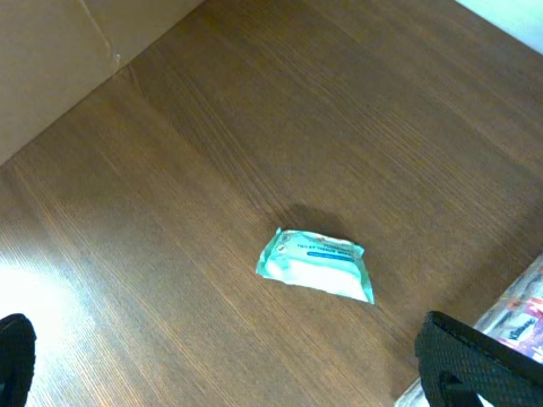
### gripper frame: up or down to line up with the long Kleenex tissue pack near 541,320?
down

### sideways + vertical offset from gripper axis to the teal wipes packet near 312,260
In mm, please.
78 millimeters to the right and 153 millimeters down

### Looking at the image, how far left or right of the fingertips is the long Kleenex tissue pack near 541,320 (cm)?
28.3 centimeters to the right

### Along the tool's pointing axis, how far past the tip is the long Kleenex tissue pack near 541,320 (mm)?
approximately 188 millimeters

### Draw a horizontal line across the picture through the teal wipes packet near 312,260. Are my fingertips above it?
no

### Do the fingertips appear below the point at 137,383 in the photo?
no

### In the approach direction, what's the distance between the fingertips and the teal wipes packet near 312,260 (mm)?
approximately 254 millimeters

